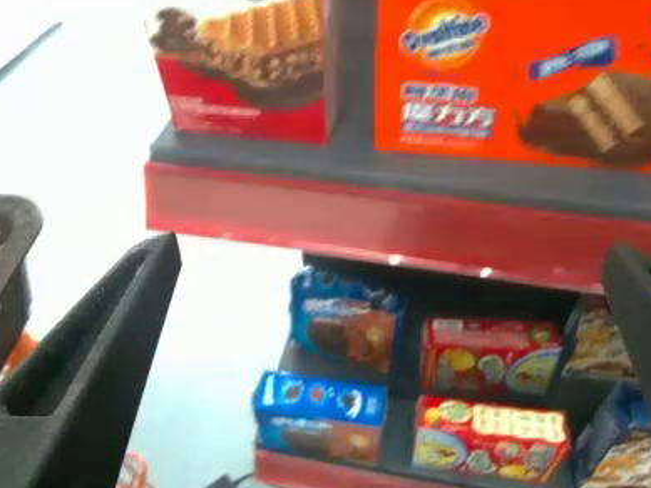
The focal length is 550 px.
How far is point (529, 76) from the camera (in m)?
0.27
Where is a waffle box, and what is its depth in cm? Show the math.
Location: (240, 32)
Edge pixels: (156, 61), (333, 61)
Apparent size = 333 - 156 = 177 px
Real size ≈ 9.9 cm
Distance from the camera = focal length × real size / apparent size = 550 × 9.9 / 177 = 30.8 cm
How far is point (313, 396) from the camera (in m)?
0.58
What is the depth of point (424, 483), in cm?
60.6
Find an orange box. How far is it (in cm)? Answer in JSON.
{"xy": [571, 72], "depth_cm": 26.5}
